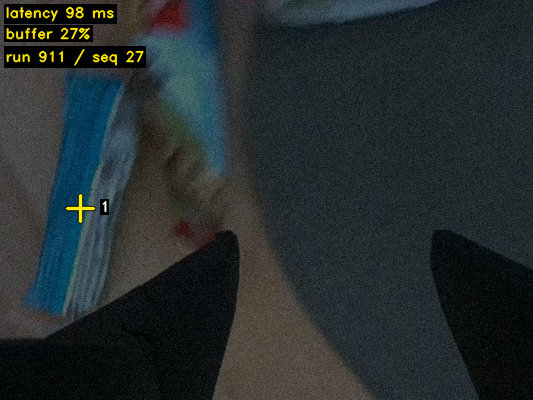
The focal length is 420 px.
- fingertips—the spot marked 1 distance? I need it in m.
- 0.121 metres
